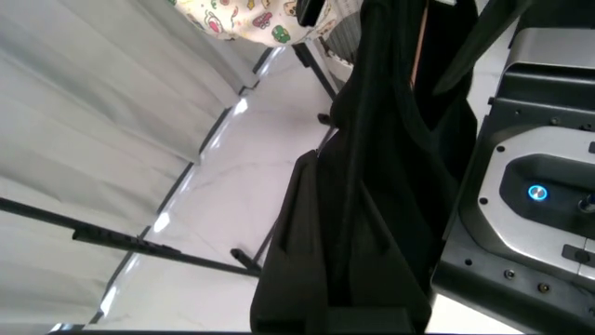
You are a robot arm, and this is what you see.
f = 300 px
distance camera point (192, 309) about 135.0 centimetres
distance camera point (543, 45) about 32.5 centimetres
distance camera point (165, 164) about 168.0 centimetres
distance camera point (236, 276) about 132.0 centimetres
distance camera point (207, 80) about 166.7 centimetres
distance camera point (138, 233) about 164.4 centimetres
